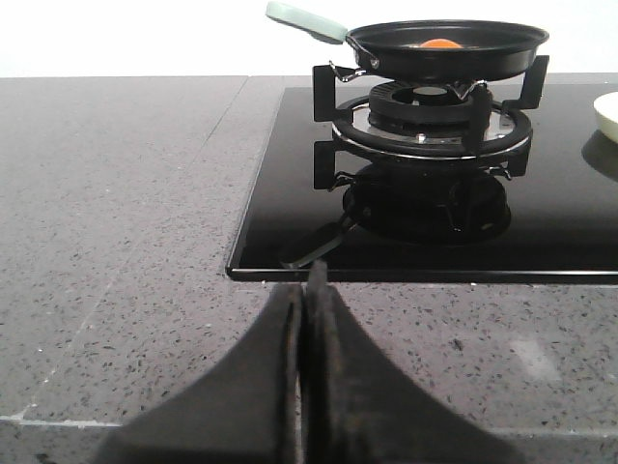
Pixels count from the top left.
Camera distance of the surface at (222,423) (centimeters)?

I'd estimate 5.8 cm.

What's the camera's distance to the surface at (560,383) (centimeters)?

Roughly 18.4 cm from the viewpoint.

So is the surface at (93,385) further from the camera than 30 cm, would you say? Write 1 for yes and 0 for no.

0

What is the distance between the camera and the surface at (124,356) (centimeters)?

It's 20.0 cm away.

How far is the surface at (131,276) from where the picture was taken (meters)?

It's about 0.250 m away.

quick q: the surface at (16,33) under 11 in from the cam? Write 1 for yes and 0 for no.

0

